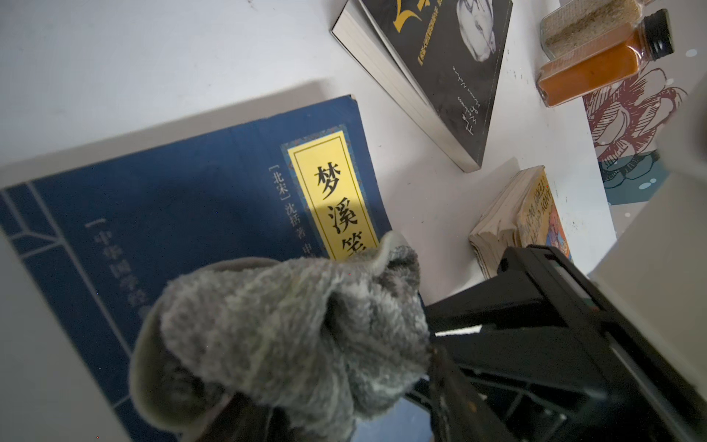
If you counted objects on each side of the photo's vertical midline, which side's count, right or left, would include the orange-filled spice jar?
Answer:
right
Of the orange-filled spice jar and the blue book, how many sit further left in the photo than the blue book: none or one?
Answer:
none
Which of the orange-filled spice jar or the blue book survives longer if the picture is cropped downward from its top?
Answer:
the blue book
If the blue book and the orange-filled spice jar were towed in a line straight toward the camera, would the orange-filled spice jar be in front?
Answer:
no
